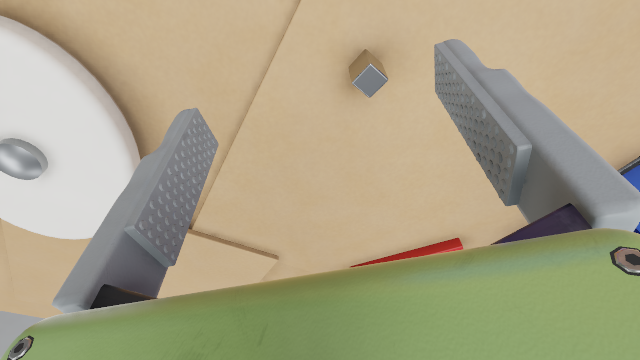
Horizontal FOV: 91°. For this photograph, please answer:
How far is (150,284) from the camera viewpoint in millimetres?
98

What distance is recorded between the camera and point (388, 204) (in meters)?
0.429

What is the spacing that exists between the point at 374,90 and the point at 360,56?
3.6 centimetres

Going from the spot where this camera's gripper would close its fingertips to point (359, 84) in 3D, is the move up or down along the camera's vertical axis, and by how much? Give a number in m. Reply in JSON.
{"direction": "up", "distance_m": 0.047}

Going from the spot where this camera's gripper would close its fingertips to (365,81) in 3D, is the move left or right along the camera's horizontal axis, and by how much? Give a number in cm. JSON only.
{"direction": "right", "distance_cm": 4.2}

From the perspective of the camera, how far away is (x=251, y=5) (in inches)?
10.63

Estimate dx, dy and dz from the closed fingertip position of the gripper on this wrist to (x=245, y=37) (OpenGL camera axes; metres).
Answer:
(-0.066, 0.094, -0.146)

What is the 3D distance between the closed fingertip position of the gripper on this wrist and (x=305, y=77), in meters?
0.176

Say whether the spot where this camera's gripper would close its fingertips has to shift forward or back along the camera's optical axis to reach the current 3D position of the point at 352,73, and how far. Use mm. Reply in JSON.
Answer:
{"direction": "forward", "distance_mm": 140}

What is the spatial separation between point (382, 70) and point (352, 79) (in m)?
0.028

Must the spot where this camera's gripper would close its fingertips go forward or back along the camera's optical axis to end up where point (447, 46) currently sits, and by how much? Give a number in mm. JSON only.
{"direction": "back", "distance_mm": 21}

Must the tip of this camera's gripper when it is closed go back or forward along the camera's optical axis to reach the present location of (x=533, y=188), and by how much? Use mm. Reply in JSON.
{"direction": "back", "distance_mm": 63}

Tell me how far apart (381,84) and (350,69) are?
35 mm

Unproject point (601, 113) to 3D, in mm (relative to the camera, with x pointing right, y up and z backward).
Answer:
(304, 72, -339)

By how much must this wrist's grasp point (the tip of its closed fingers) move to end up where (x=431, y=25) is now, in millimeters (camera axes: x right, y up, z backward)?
(100, 100, -134)

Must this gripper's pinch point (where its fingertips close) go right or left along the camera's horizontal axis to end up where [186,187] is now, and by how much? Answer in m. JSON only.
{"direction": "left", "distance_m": 0.050}

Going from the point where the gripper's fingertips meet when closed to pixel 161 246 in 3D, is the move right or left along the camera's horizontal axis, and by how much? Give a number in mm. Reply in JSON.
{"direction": "left", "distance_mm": 49}

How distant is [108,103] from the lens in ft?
1.006

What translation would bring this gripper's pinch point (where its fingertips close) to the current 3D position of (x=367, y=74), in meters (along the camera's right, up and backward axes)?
(0.043, 0.054, -0.127)

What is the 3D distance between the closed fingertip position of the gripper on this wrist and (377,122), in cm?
21.2
